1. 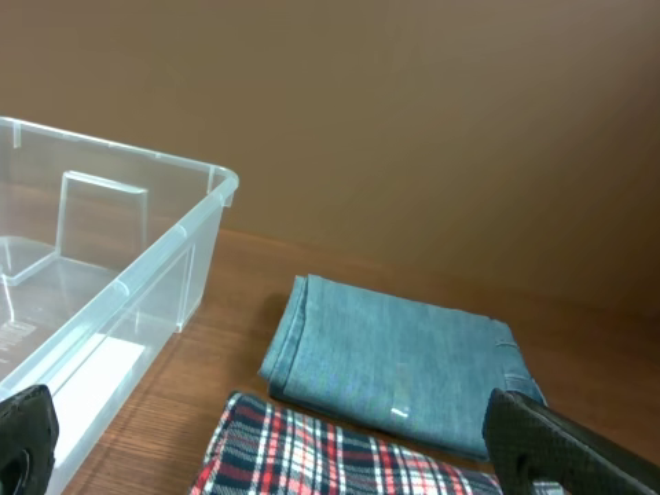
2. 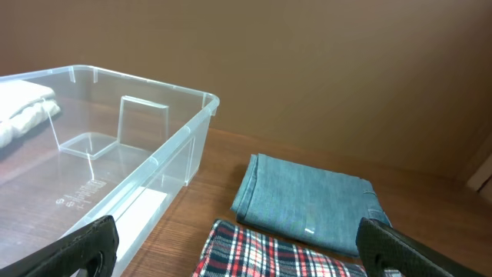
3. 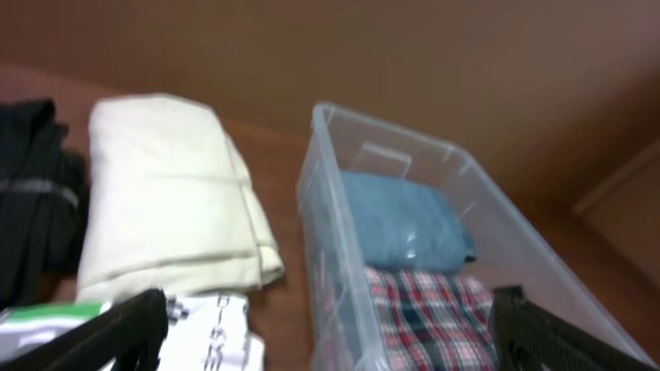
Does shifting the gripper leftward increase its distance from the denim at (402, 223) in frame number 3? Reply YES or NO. YES
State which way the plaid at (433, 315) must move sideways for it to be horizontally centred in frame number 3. left
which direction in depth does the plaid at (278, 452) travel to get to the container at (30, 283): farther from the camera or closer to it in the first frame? farther
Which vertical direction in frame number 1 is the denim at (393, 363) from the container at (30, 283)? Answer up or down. down
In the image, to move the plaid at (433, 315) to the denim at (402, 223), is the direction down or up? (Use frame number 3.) up
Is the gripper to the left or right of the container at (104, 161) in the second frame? right
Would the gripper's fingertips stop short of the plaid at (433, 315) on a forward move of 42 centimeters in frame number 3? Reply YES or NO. NO
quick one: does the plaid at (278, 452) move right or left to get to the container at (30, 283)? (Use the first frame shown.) left
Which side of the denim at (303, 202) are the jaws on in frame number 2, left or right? left
